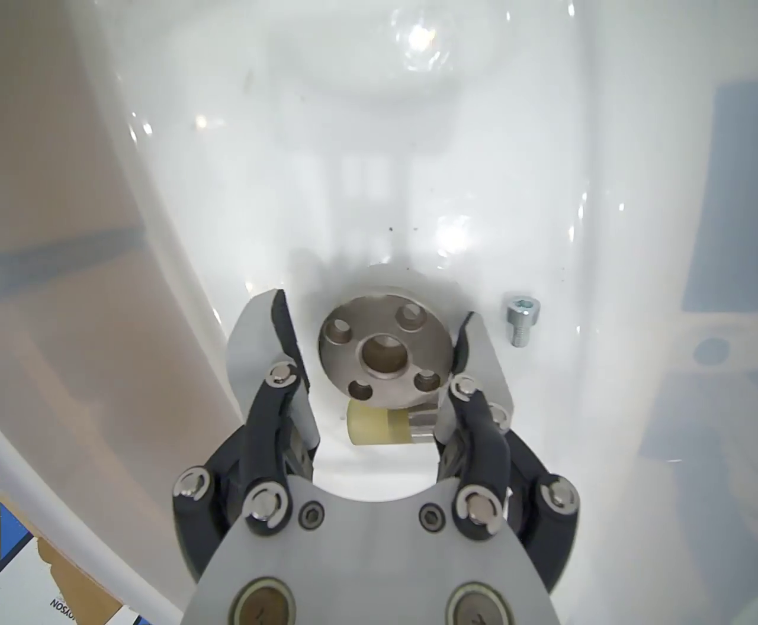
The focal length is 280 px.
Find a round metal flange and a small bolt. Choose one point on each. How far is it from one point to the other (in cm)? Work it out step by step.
Round metal flange: pixel (383, 354), depth ≈ 12.4 cm
Small bolt: pixel (521, 316), depth ≈ 11.4 cm
Difference in the image plane ≈ 5.8 cm
Depth difference = 12.4 - 11.4 = 1.0 cm
Total distance = √(difference in the image plane² + depth difference²) = √(5.8² + 1.0²) = 5.9 cm
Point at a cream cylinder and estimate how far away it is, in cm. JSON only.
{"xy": [377, 426], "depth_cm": 14.0}
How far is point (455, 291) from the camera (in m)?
0.12
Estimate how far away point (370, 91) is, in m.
0.09
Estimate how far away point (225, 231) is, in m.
0.13
